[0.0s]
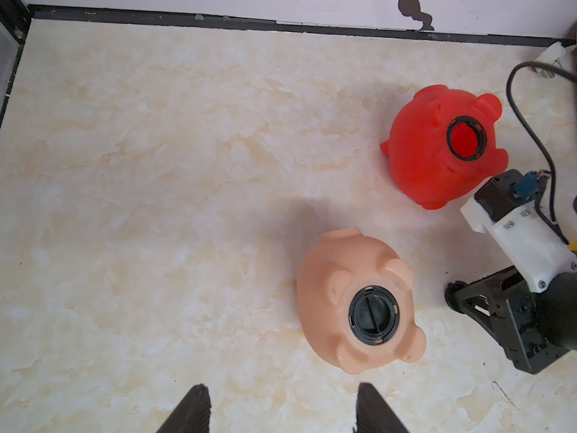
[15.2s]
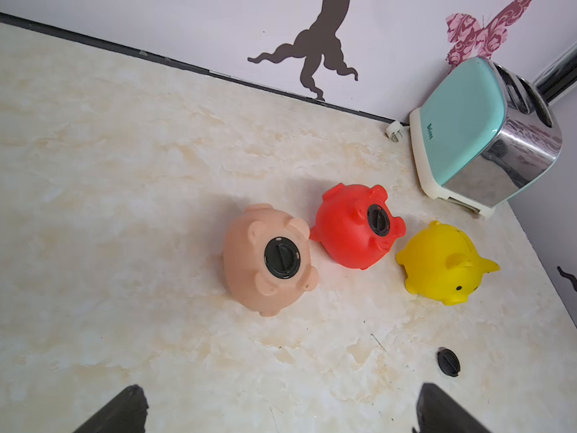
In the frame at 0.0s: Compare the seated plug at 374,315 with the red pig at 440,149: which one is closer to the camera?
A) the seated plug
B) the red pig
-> A
